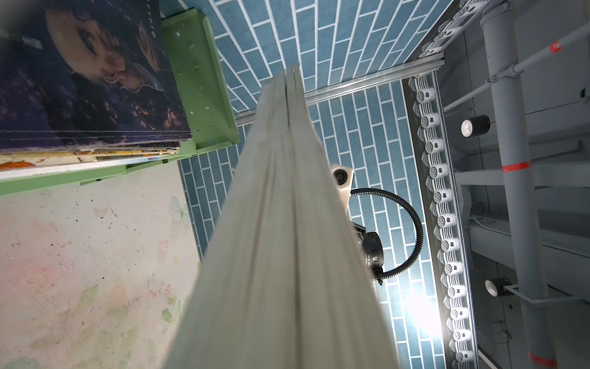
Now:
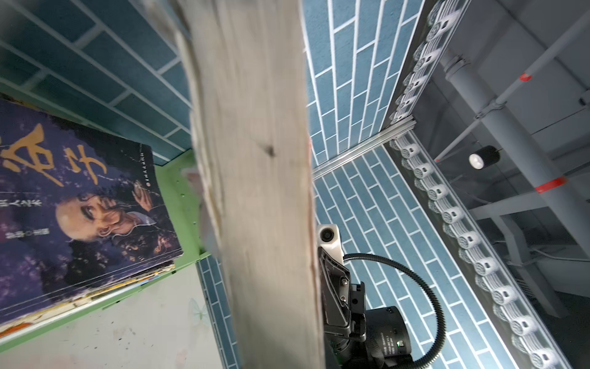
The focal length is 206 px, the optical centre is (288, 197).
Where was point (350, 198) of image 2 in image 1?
[351, 132]
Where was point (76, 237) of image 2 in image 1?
[78, 70]
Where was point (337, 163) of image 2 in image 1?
[348, 89]
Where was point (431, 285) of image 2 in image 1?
[398, 227]
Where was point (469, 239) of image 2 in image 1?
[443, 195]
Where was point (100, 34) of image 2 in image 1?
out of view
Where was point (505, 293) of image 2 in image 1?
[451, 243]
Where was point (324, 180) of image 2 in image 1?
[330, 105]
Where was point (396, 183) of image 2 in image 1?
[401, 126]
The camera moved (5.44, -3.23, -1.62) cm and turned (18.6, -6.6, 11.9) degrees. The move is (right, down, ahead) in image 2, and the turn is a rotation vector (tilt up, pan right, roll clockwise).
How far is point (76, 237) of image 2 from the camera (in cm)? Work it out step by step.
Match in image 1: (78, 70)
Lens distortion: small, but non-square pixels can throw off triangulation
Estimated depth ≈ 17.5 cm
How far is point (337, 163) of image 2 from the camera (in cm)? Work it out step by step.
Match in image 1: (348, 89)
Lens distortion: small, but non-square pixels can throw off triangulation
Estimated depth ≈ 78.0 cm
